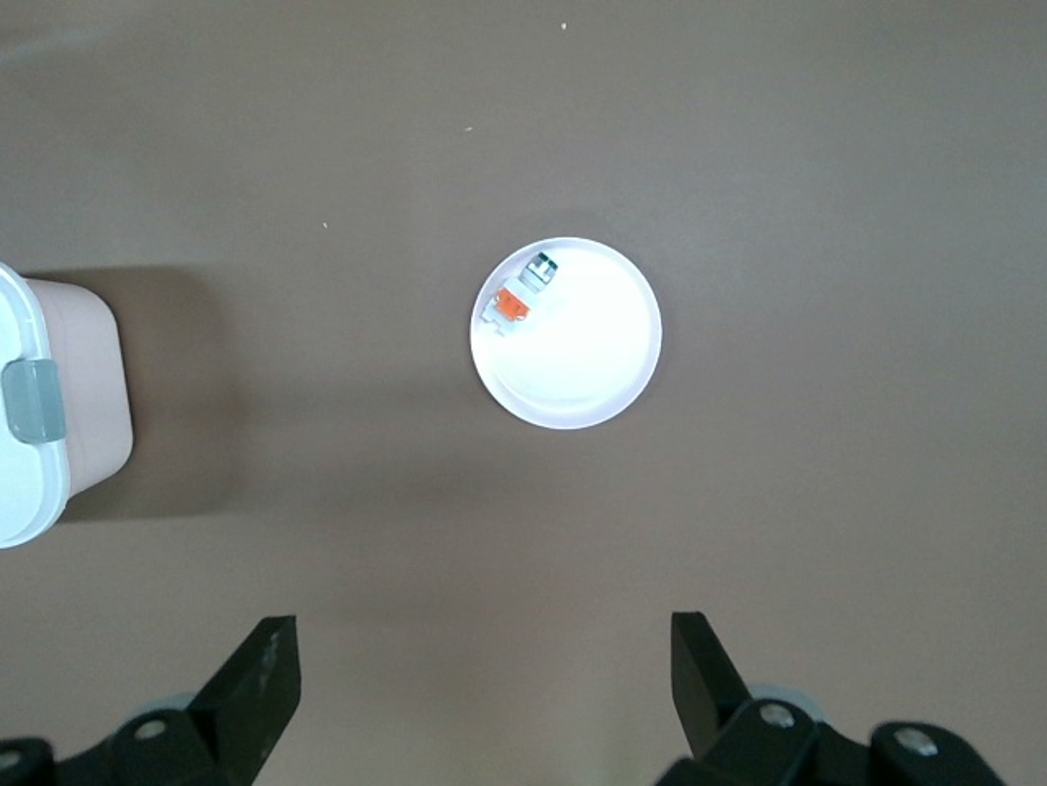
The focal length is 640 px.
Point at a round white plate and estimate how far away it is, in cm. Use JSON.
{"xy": [579, 359], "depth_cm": 62.6}
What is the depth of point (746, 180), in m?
0.603
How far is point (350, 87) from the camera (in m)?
0.598
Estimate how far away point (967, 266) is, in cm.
61.0
